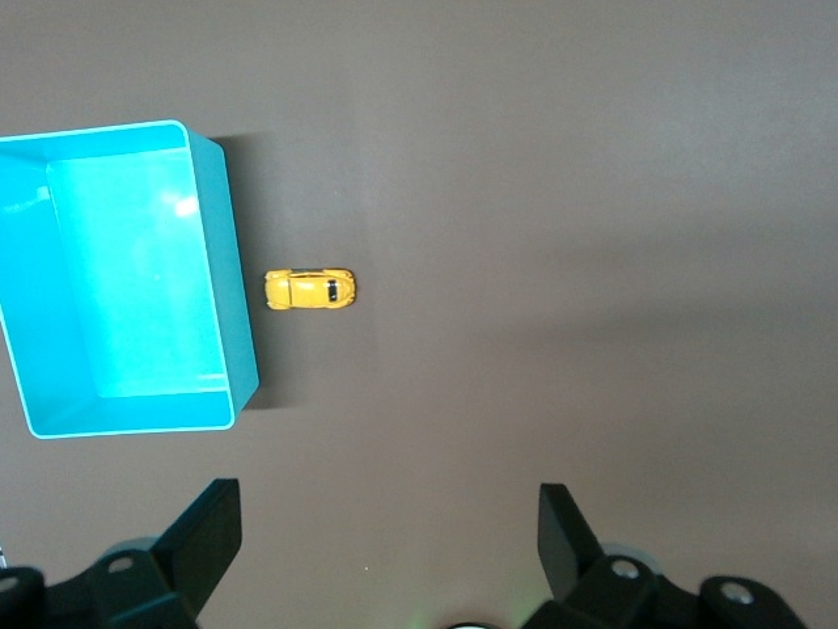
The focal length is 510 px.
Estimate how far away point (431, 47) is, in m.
0.55
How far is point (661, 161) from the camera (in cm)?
56.6
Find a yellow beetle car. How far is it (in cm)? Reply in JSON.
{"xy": [290, 287], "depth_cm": 59.5}
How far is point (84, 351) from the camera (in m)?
0.65
